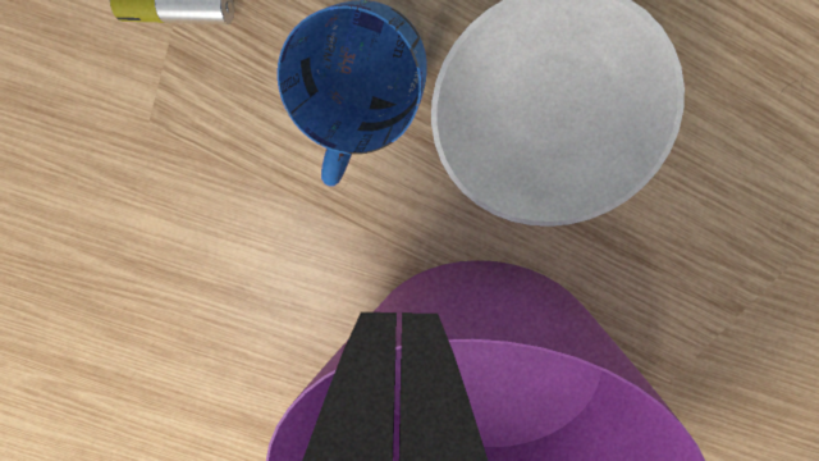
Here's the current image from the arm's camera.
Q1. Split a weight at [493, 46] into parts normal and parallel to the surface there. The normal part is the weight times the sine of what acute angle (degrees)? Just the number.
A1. 50

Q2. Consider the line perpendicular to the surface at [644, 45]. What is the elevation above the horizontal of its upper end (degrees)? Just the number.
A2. 32

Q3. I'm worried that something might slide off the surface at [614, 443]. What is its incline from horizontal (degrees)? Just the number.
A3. 75

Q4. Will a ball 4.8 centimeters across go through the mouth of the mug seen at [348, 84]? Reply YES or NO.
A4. YES.

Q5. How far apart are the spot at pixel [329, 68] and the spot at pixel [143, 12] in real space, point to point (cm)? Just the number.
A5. 10.6

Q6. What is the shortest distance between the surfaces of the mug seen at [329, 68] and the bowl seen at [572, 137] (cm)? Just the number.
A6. 0.5

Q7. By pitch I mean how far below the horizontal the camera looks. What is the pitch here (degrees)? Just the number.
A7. 61

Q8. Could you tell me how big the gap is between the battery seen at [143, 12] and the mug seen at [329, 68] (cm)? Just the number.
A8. 5.0

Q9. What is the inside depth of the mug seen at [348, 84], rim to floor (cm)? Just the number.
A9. 6.2

